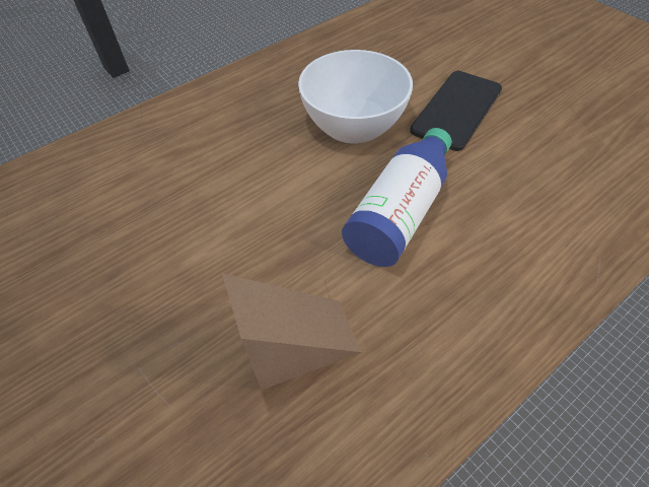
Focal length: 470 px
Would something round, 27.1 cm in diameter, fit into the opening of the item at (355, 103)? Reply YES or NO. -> NO
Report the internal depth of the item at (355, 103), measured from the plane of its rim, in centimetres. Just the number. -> 5.2
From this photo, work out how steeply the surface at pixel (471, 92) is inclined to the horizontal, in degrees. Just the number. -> 0
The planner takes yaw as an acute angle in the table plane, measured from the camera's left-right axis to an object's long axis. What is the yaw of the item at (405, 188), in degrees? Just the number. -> 59
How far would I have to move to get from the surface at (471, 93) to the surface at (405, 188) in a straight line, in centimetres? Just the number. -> 24.1
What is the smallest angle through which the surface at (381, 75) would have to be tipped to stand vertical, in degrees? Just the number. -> 20
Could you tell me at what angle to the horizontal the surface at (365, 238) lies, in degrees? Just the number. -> 90
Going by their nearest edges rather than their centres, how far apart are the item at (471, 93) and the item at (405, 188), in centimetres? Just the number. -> 2.5
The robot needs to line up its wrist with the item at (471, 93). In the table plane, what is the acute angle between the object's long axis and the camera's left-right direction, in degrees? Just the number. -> 58
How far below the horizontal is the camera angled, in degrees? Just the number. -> 54
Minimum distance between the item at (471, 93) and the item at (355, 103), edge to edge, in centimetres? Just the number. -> 2.1
